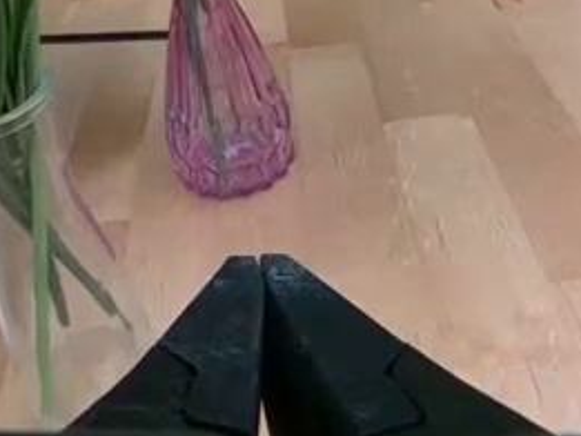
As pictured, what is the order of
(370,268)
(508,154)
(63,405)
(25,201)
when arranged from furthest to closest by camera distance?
(508,154), (370,268), (63,405), (25,201)

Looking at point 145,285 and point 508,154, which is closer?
point 145,285

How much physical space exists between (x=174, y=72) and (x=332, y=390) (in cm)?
31.8

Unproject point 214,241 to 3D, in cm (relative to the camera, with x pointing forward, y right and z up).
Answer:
(36.0, -3.9, -1.2)

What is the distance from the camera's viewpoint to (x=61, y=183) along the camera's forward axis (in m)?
0.236

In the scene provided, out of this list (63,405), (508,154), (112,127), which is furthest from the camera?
(112,127)

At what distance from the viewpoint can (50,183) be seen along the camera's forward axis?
9.06 inches

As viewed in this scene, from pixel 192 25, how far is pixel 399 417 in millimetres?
308

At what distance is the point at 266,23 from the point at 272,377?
1.544ft

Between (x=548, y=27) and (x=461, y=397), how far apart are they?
45.5 centimetres

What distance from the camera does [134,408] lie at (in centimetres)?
6.3

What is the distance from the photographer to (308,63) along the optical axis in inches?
18.85

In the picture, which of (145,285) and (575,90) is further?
(575,90)

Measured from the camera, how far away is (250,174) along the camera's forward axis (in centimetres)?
38.3

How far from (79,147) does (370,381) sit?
0.396m

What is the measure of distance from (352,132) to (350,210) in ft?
0.218

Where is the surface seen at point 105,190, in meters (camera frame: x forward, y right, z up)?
(0.399, -0.105, 0.016)

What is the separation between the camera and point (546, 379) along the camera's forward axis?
28.6 cm

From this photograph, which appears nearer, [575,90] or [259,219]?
[259,219]

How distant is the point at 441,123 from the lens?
0.412 metres

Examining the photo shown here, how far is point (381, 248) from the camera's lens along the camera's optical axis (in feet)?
1.131

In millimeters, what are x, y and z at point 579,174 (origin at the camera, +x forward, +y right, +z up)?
(368, 136, 21)

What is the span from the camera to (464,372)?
0.291 metres
